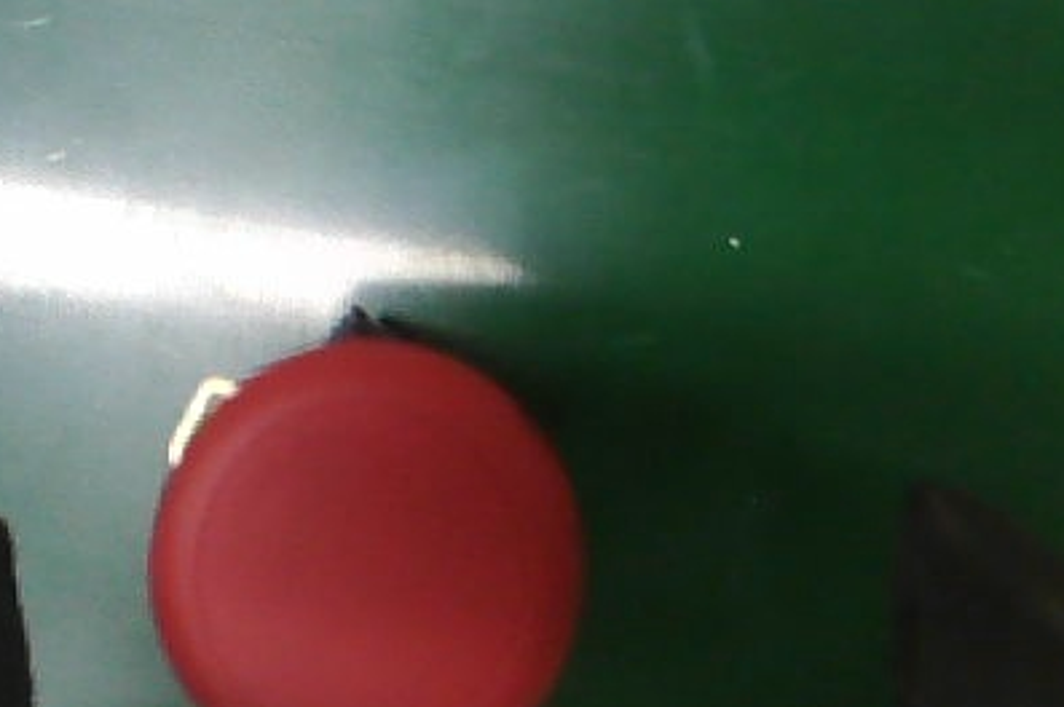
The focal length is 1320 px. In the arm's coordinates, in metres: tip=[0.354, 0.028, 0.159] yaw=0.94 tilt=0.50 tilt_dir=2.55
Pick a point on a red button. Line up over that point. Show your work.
Red button: at (365, 555)
Where the gripper would land: (480, 591)
Gap right in the image ≈ -0.011 m
Gap up in the image ≈ 0.003 m
Image right, in the arm's axes = (cos(yaw), sin(yaw)) = (cos(0.94), sin(0.94)) = (0.590, 0.808)
Image up, in the arm's axes = (-sin(yaw), cos(yaw)) = (-0.808, 0.590)
Move = gap right · image right + gap up · image up = -0.011 · (0.590, 0.808) + 0.003 · (-0.808, 0.590) = (-0.009, -0.007) m
Target = tip + move = (0.354, 0.028) + (-0.009, -0.007) = (0.345, 0.021) m
Distance to move = √((-0.009)² + (-0.007)²) = 0.011 m
Lined up before the move (within 0.02 m)? 0.011 < 0.02, so yes
